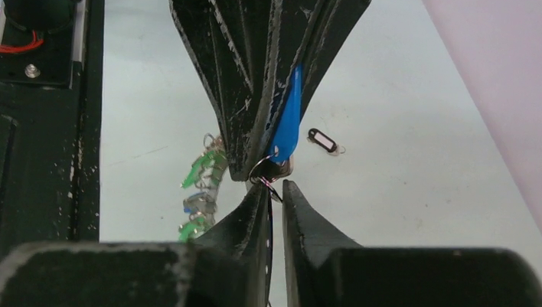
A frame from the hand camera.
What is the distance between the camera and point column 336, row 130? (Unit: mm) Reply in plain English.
Along the camera's viewing axis, point column 336, row 130 is 515 mm out.

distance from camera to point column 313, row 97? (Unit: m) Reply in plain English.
Measured from the camera, point column 313, row 97 is 0.529 m away.

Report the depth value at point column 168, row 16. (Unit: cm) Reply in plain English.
Point column 168, row 16 is at a depth of 49.7 cm.

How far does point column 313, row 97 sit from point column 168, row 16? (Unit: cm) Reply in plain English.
As the crow flies, point column 168, row 16 to point column 313, row 97 is 25.5 cm.

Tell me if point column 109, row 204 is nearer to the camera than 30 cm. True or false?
false

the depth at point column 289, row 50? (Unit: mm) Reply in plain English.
Point column 289, row 50 sits 103 mm from the camera.

